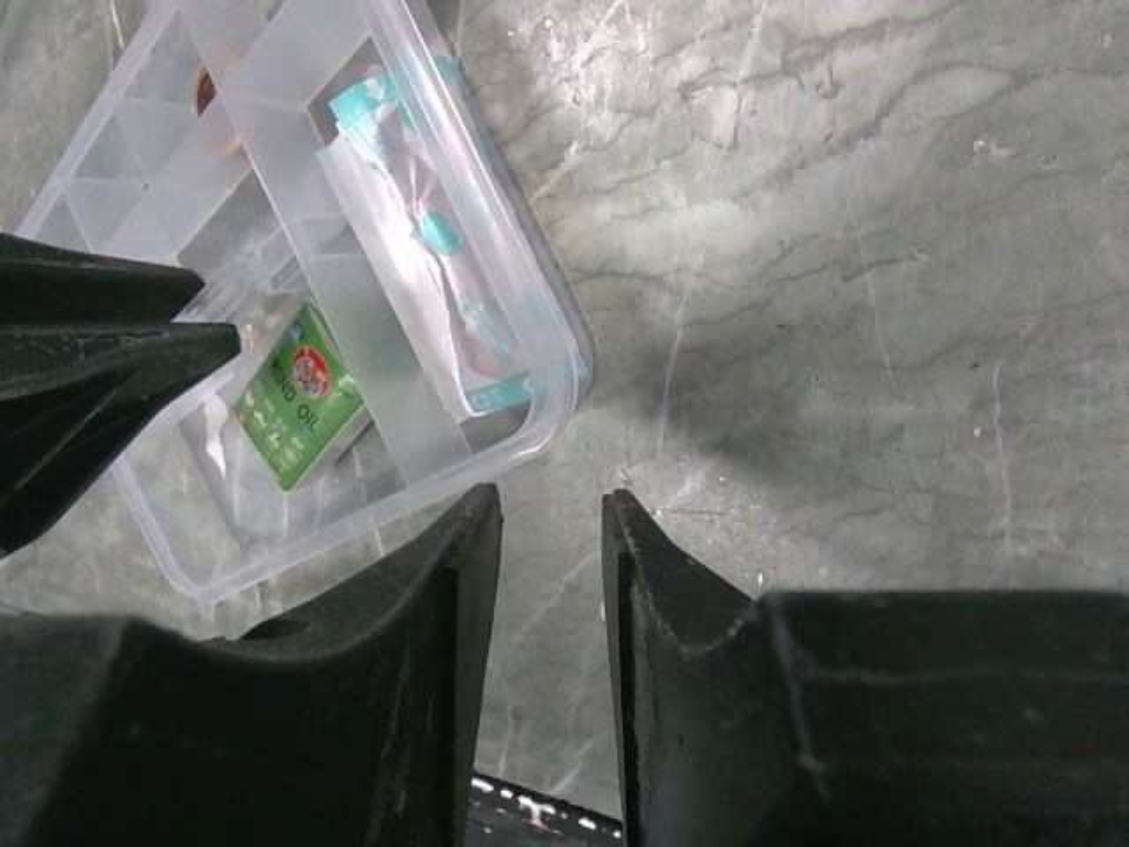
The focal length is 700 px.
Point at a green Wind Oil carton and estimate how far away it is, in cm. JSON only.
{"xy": [300, 410], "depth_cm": 20.6}
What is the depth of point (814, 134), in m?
0.137
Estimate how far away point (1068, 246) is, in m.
0.121
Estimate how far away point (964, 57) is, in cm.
12.2
